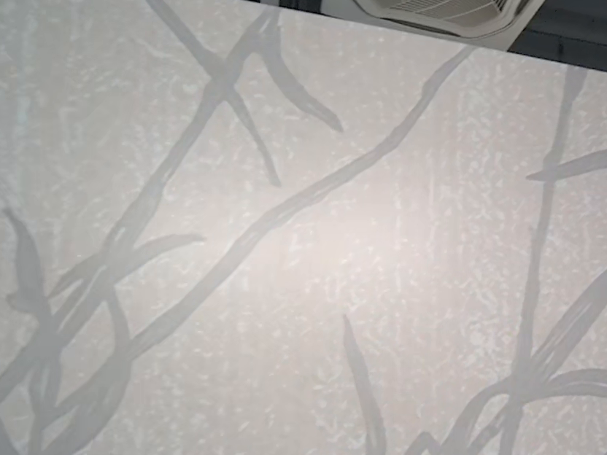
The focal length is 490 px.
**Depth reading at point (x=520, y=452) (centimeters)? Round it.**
54

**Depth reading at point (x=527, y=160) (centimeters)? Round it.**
65

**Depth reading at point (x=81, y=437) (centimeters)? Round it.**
50

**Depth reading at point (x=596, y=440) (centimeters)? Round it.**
56

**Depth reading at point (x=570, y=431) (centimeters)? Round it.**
56

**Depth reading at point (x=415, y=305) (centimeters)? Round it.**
58

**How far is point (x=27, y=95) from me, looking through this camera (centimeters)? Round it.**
59

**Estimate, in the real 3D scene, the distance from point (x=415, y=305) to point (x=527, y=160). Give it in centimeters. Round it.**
25

